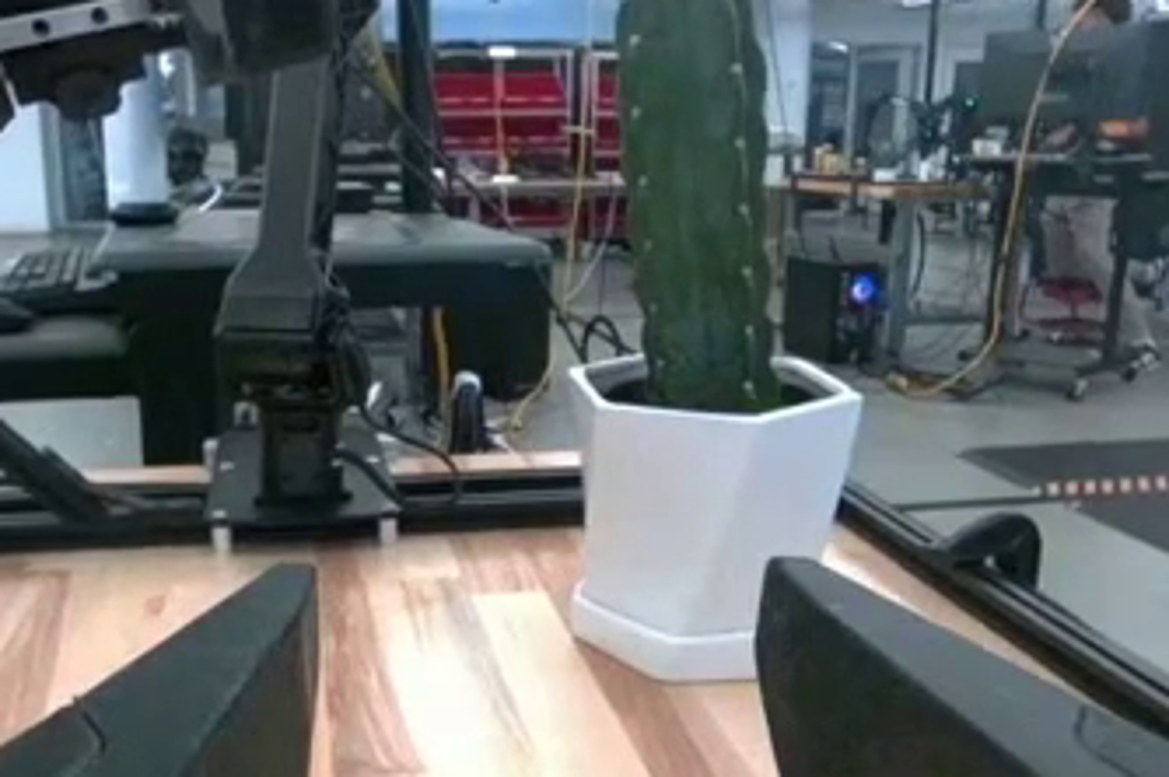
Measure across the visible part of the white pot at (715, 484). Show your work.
Real size ≈ 13.1 cm
Opposite edges: (586, 519), (834, 519)
Size in pixels = 834 - 586 = 248 px
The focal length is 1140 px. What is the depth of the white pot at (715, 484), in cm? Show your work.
Depth = focal length * real size / size in pixels = 1140 * 13.1 / 248 = 60.2 cm
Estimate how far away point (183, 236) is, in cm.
137.7
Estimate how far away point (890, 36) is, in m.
4.960
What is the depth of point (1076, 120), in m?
4.557
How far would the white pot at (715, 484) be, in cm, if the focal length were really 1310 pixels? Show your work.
Depth = focal length * real size / size in pixels = 1310 * 13.1 / 248 = 69.2 cm
